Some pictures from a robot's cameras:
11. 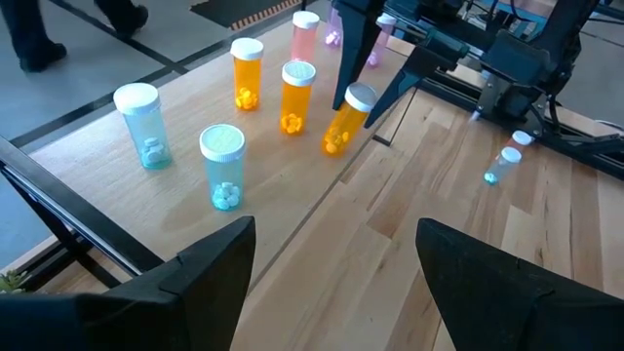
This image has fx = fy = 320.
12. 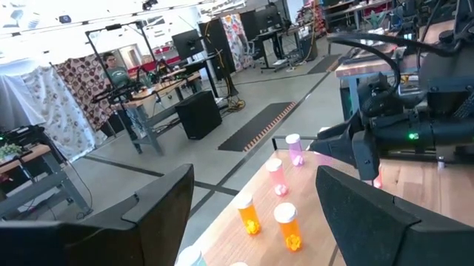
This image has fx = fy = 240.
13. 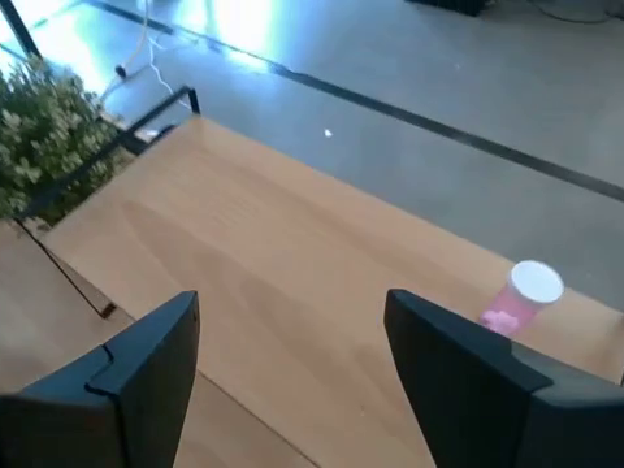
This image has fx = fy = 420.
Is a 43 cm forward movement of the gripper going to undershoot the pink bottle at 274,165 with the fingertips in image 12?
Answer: no
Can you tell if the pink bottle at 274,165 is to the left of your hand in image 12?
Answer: no
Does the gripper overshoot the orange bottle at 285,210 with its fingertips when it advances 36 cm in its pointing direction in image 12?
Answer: yes
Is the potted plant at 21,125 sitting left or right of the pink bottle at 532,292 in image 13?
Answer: left
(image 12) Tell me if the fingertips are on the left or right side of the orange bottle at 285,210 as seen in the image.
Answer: left
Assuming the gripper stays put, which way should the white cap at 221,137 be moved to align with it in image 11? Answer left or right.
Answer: right
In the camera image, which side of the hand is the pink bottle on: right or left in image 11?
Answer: left
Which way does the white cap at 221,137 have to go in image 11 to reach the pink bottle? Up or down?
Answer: up
